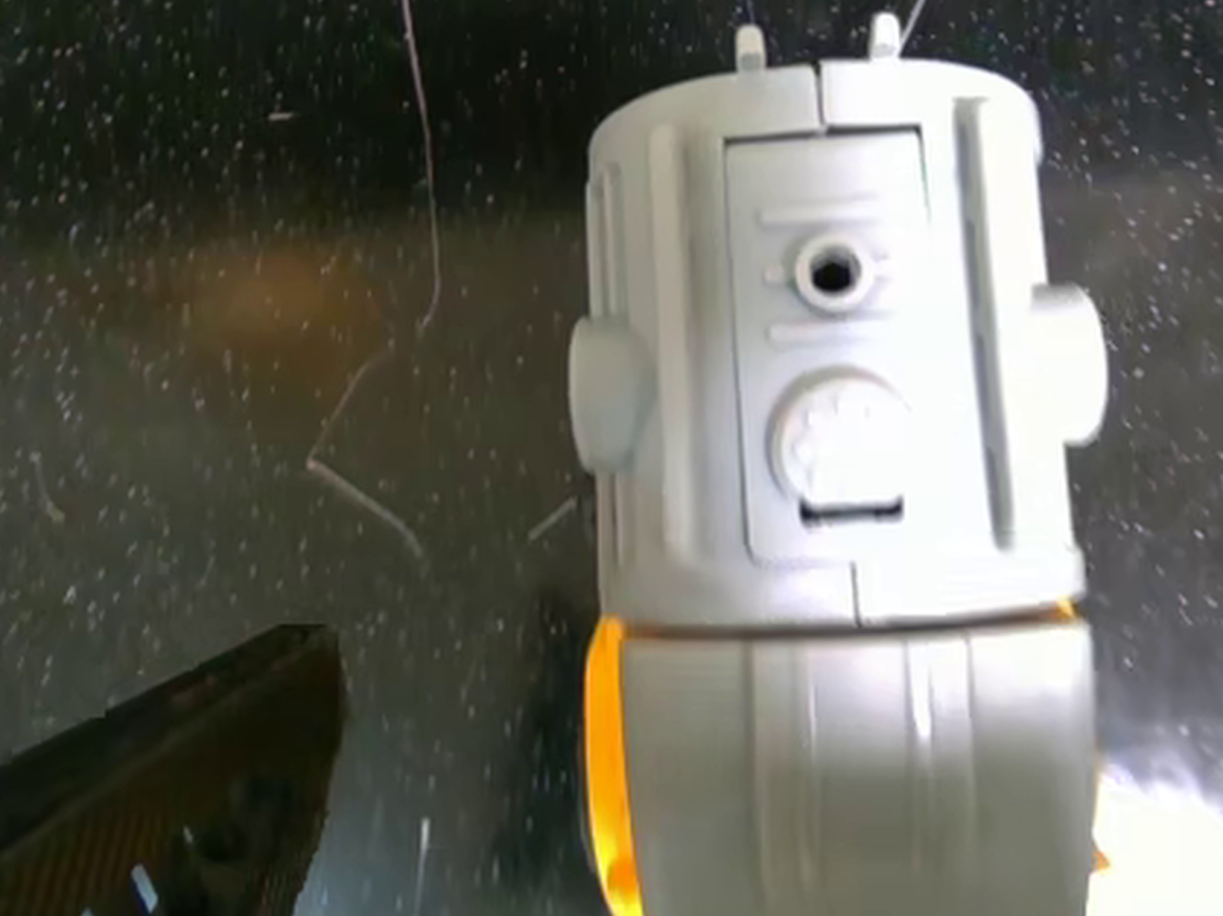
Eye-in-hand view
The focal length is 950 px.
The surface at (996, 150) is 7.2 centimeters above the work surface.
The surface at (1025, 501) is 7.2 centimeters above the work surface.
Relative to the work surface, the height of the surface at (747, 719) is 7.0 centimeters.
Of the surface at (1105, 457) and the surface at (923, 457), the surface at (1105, 457) is lower.
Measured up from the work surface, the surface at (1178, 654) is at 0.0 centimeters.
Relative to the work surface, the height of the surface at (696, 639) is 6.9 centimeters.
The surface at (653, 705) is 6.9 centimeters above the work surface.
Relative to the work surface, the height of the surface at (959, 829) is 6.9 centimeters.
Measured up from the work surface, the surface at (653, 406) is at 7.0 centimeters.
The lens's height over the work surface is 14.8 centimeters.
